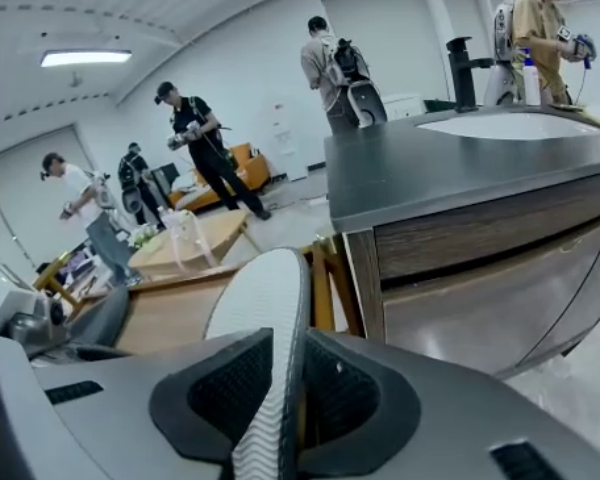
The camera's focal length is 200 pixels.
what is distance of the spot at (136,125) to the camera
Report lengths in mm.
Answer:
That's 2744mm.
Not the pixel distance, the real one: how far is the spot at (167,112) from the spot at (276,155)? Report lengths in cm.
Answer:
That's roughly 209.4cm.
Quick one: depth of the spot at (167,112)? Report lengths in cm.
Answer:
Its depth is about 262.8cm.
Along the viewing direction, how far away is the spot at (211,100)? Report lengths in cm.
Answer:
The camera is 251.9cm from the spot at (211,100).
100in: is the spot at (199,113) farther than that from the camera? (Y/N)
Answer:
N
